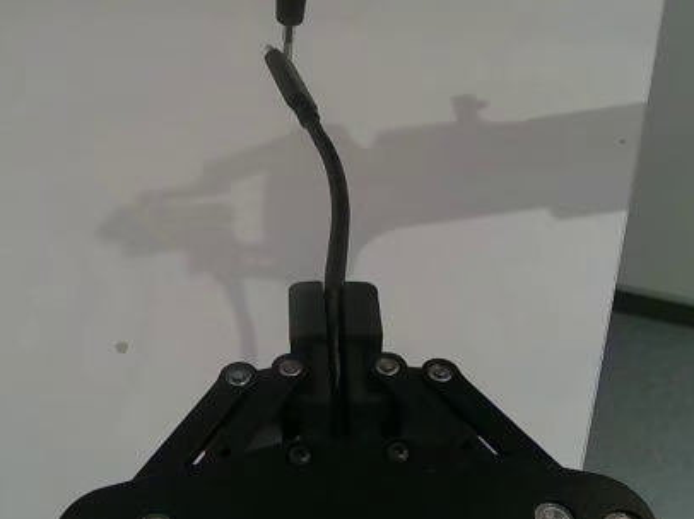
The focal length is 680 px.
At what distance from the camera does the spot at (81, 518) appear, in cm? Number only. 9.7
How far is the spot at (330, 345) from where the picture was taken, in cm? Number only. 15.2
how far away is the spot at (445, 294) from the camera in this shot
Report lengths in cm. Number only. 26.4
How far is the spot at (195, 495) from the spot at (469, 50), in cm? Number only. 31.0
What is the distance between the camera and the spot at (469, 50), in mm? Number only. 359
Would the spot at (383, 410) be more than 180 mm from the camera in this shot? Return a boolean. False
